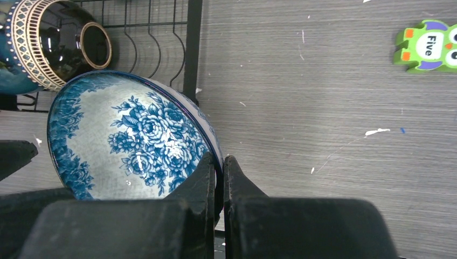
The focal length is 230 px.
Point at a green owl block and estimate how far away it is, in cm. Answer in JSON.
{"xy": [425, 46], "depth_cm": 25.4}
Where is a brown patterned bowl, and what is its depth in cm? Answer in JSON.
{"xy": [59, 42], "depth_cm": 24.3}
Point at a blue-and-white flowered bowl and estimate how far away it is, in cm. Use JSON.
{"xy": [129, 135], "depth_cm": 17.7}
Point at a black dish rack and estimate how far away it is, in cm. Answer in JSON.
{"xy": [193, 48], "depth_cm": 26.5}
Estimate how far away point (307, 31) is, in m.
0.293
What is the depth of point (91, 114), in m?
0.153
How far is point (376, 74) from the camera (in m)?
0.280
